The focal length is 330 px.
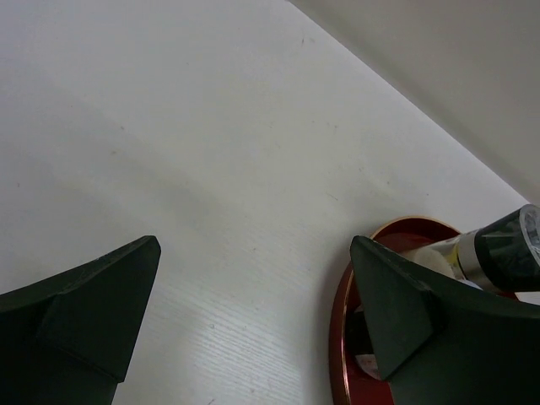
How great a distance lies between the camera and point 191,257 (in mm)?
239

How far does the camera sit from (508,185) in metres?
0.58

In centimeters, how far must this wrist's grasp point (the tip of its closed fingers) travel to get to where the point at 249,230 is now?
12.4

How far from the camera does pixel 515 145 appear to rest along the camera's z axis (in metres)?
0.55

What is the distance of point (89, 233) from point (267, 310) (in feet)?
0.45

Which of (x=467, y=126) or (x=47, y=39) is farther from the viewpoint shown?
(x=467, y=126)

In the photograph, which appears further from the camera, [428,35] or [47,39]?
[428,35]

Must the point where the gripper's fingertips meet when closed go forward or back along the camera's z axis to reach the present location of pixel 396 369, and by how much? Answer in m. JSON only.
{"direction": "back", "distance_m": 0.051}

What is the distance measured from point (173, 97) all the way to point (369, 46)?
14.25 inches

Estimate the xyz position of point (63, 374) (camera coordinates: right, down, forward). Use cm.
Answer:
(-5.0, 4.2, 8.1)

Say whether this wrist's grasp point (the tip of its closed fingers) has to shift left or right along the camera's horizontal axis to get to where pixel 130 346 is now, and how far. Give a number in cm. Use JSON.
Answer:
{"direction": "left", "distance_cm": 4.5}

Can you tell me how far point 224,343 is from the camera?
0.23 meters

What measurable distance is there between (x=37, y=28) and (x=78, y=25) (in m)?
0.03

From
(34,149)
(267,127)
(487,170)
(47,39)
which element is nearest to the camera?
(34,149)

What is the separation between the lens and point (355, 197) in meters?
0.36

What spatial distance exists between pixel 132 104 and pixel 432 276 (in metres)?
0.26

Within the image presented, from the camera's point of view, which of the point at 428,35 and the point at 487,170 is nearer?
the point at 428,35

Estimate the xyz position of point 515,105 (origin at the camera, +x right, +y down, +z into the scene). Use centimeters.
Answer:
(39.0, -15.7, 50.5)

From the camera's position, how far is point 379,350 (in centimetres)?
11.5

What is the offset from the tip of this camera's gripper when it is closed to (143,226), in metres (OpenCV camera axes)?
(-0.080, -0.003, 0.082)

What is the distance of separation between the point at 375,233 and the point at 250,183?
0.13 meters

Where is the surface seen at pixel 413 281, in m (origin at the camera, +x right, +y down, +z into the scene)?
(0.041, 0.020, 0.090)

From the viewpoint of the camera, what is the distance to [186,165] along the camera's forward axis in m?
0.27

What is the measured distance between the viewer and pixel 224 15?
0.38 meters

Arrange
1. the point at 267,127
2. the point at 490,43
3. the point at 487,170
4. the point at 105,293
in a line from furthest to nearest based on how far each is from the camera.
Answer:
the point at 487,170 > the point at 490,43 > the point at 267,127 > the point at 105,293

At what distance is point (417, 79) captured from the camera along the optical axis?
52.5 cm
